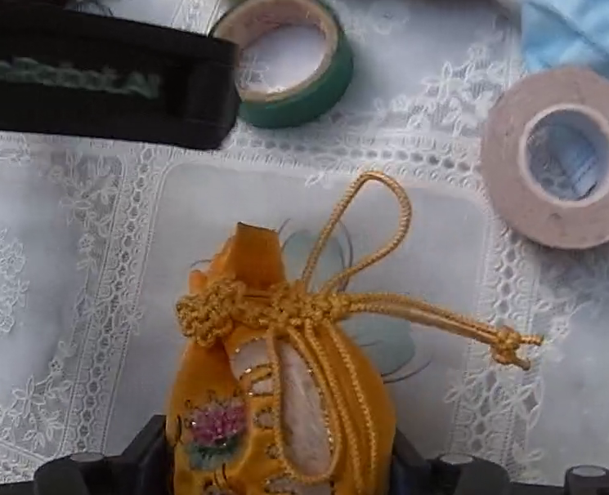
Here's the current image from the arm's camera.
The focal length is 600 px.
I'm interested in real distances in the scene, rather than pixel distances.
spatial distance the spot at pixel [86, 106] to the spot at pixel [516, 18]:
7 inches
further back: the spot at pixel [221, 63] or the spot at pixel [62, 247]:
the spot at pixel [62, 247]
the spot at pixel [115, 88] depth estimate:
3 inches
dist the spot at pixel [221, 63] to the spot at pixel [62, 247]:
6 inches
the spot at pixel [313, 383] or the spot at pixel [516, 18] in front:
the spot at pixel [313, 383]
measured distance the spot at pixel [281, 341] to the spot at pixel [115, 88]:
2 inches
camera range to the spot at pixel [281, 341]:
5 inches
